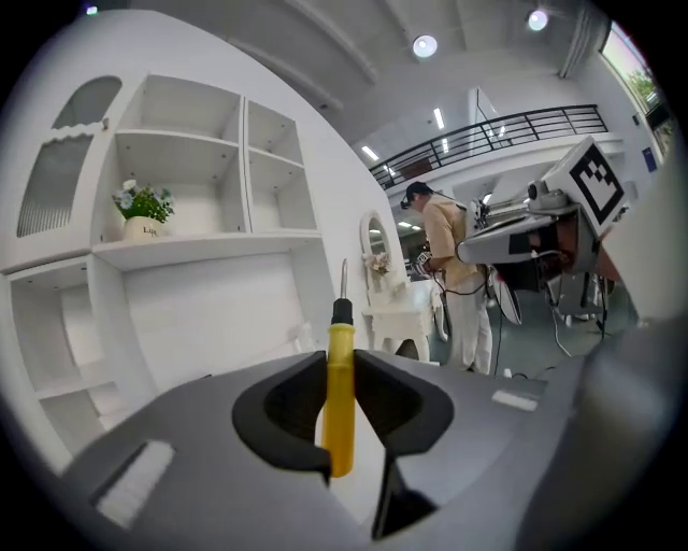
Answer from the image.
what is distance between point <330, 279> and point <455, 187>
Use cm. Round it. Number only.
449
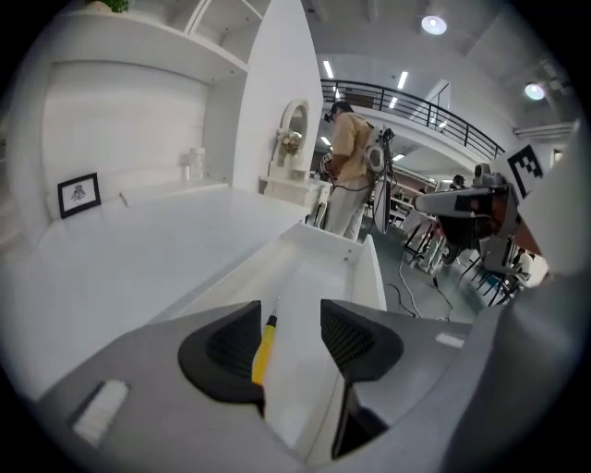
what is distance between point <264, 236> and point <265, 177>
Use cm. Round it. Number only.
99
